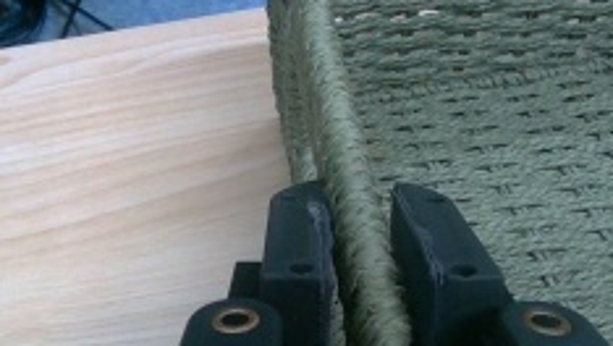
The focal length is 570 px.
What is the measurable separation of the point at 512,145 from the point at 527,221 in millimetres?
38

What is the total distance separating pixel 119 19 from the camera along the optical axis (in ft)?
4.568

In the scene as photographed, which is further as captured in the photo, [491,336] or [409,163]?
[409,163]

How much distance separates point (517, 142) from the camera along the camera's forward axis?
23.9 cm

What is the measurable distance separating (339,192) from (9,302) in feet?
0.545

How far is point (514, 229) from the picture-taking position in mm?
211

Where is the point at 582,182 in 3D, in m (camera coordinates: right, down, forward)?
(0.109, 0.004, 0.225)

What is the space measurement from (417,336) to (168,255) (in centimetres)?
15.6

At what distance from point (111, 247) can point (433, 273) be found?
6.88 inches

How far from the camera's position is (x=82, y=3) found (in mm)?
1444

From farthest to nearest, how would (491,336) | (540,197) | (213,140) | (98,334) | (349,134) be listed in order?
(213,140)
(540,197)
(98,334)
(349,134)
(491,336)

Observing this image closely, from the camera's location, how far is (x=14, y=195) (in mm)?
243

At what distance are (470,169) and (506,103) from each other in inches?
1.69

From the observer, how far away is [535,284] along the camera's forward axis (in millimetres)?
196

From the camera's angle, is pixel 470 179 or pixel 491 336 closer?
pixel 491 336

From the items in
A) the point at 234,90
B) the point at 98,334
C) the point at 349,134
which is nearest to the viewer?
the point at 349,134

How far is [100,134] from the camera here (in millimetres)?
265

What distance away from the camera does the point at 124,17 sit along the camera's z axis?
139.7cm

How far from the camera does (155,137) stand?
0.859 feet

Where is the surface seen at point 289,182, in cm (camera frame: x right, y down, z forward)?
(-0.7, 0.4, 24.0)

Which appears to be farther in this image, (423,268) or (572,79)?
(572,79)

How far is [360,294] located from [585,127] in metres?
0.194

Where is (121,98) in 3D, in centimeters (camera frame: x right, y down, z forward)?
(-9.0, -3.6, 28.0)
